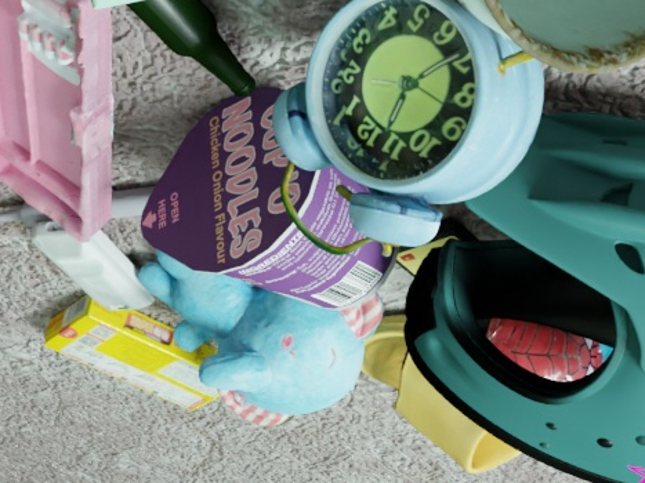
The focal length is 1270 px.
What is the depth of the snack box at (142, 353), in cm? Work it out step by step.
Edges: (49, 320), (219, 397)
Physical size across the line of sight ≈ 15.5 cm
Size in pixels = sqrt((219 - 49)^2 + (397 - 320)^2) = 187 px
Distance = focal length * physical size / size in pixels = 1270 * 15.5 / 187 = 105.3 cm
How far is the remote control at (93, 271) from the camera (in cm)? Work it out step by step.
Edges: (49, 222), (142, 309)
Physical size across the line of sight ≈ 9.5 cm
Size in pixels = sqrt((142 - 49)^2 + (309 - 222)^2) = 127 px
Distance = focal length * physical size / size in pixels = 1270 * 9.5 / 127 = 95.0 cm
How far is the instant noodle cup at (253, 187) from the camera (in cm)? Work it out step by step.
Edges: (206, 112), (353, 305)
Physical size across the line of sight ≈ 15.3 cm
Size in pixels = sqrt((353 - 206)^2 + (305 - 112)^2) = 243 px
Distance = focal length * physical size / size in pixels = 1270 * 15.3 / 243 = 80.0 cm
